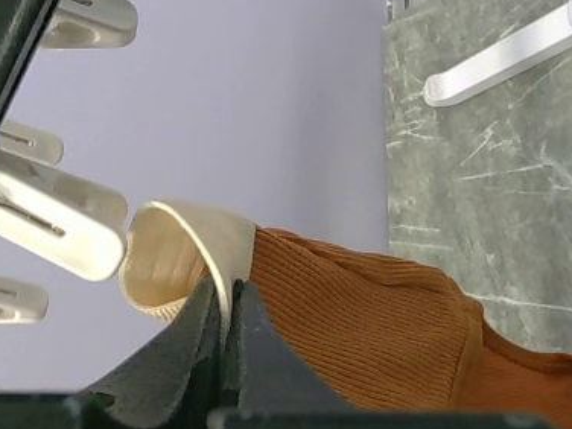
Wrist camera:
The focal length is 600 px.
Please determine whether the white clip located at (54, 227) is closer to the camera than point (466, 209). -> yes
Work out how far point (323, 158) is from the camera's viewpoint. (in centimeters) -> About 65.1 centimeters from the camera.
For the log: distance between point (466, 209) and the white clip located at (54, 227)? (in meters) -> About 0.489 meters apart.
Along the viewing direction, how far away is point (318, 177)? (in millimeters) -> It's roughly 641 millimeters from the lens.
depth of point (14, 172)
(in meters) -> About 0.136 meters.
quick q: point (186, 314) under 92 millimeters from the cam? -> no
